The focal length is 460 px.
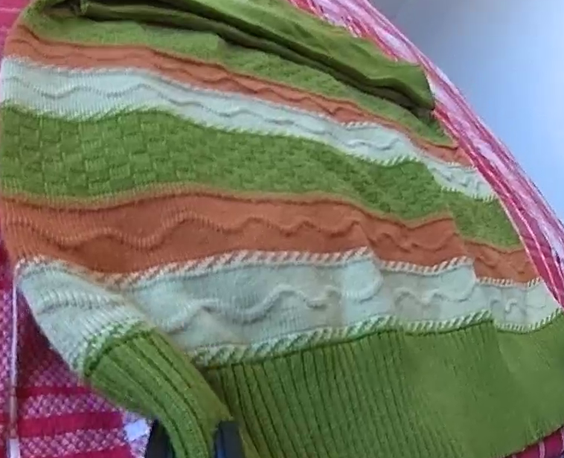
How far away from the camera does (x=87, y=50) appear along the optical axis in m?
0.220

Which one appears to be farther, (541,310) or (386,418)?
(541,310)

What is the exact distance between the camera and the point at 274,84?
0.291 metres

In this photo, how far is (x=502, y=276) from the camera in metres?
0.315

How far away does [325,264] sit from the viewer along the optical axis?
0.633ft

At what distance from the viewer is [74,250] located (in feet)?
0.450

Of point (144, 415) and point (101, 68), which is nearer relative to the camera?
point (144, 415)

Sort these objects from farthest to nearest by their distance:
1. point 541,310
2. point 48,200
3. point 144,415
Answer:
point 541,310 → point 48,200 → point 144,415

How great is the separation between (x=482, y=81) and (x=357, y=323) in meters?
1.983

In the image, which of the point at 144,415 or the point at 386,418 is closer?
the point at 144,415

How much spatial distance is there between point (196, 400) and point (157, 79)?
173 millimetres

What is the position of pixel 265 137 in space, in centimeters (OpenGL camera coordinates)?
(-0.8, 4.8, -23.6)

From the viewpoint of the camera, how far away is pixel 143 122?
0.192m

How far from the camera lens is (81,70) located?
8.02 inches

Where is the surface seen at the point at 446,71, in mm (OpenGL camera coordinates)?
(801, 771, -2006)

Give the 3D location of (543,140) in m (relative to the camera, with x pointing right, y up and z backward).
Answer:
(1.014, 0.383, -1.533)

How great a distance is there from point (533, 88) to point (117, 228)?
1894 millimetres

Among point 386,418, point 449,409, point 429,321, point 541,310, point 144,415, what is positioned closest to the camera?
point 144,415

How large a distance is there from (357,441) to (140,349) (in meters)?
0.093

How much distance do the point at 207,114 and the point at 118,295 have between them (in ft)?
0.410

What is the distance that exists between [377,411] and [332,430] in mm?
25

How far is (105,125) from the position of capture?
183 mm

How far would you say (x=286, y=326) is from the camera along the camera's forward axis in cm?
16.4
